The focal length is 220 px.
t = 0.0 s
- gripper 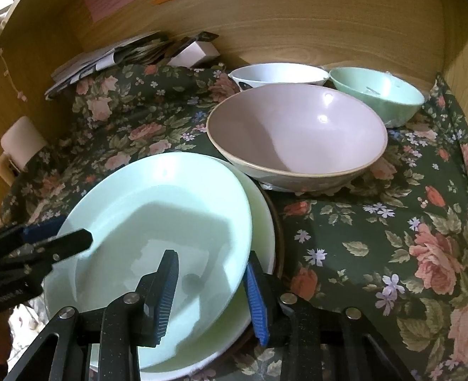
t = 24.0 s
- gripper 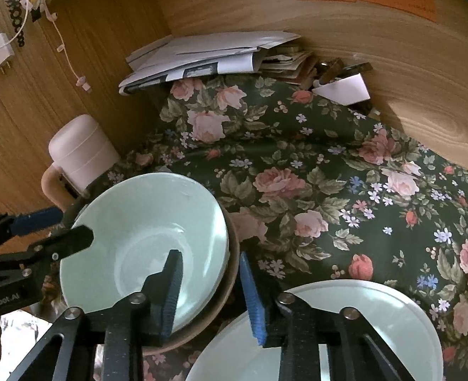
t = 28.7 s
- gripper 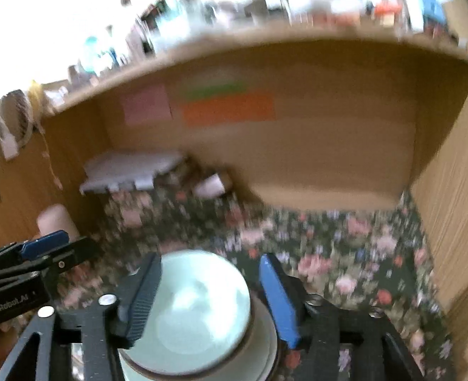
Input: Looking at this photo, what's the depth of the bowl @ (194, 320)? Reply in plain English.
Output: The depth is 0.214 m.
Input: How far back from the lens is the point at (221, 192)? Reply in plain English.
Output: I'd say 0.466 m.
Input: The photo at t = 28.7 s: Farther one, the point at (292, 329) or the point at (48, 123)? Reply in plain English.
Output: The point at (48, 123), I'd say.
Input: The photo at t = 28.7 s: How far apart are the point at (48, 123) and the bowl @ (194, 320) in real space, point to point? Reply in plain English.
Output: About 0.506 m.
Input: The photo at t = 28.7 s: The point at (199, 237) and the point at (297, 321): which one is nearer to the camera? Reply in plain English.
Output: The point at (297, 321), it seems.
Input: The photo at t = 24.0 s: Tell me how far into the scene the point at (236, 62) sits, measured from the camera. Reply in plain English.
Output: That's 0.200 m.
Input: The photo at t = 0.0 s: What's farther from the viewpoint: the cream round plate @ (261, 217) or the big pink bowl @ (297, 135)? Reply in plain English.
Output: The big pink bowl, by depth.
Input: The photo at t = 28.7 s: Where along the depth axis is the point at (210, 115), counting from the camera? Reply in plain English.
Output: About 0.458 m from the camera.
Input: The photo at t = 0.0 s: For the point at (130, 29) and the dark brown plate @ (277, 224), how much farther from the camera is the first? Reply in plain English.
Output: Approximately 0.194 m.
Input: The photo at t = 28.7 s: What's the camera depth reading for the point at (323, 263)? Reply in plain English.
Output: About 0.334 m.
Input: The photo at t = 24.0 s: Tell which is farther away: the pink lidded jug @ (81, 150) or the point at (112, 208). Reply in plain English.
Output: The pink lidded jug @ (81, 150) is more distant.
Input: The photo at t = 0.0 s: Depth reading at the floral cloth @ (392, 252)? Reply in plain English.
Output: Looks like 0.123 m.
